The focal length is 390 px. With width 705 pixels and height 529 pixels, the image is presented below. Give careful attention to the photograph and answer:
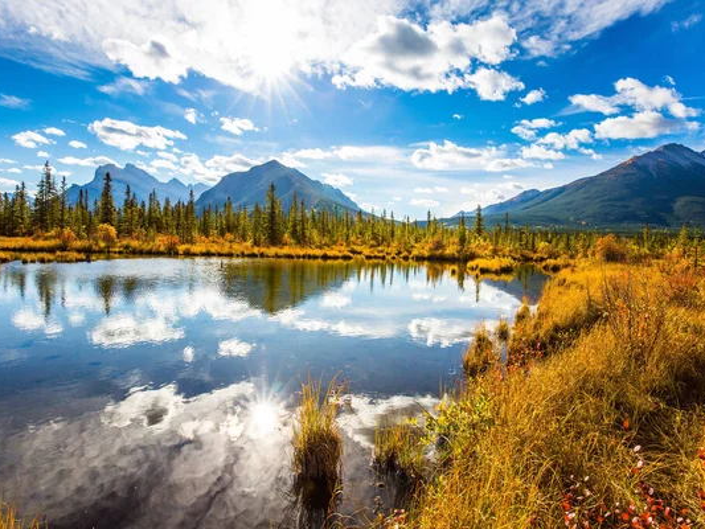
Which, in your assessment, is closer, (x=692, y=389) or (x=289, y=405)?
(x=692, y=389)

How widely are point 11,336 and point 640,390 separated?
17.2 m

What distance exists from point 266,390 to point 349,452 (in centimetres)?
334

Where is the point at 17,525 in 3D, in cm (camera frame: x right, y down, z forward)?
(-408, 319, 464)

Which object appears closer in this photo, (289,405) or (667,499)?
(667,499)

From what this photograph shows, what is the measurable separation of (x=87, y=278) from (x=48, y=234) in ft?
127

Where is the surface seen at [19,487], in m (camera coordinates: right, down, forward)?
(-4.82, 3.23, 5.51)

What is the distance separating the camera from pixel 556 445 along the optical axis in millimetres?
4878

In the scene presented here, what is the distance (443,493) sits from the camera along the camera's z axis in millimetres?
4394

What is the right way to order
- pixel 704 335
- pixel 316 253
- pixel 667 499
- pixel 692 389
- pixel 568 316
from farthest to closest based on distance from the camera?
pixel 316 253, pixel 568 316, pixel 704 335, pixel 692 389, pixel 667 499

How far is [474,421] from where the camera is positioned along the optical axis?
583cm

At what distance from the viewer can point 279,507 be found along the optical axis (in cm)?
541

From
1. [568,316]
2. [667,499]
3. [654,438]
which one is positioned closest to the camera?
[667,499]

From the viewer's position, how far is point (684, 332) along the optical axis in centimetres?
850

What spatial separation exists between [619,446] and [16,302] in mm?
22507

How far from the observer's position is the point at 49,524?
483cm

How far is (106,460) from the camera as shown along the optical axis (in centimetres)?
627

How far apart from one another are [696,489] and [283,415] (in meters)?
6.54

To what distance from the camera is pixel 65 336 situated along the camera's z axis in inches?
505

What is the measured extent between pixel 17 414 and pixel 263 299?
13757 mm

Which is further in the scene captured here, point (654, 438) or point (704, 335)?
point (704, 335)

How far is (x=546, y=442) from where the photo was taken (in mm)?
4888

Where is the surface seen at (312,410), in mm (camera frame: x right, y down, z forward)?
(-669, 2461, 6467)
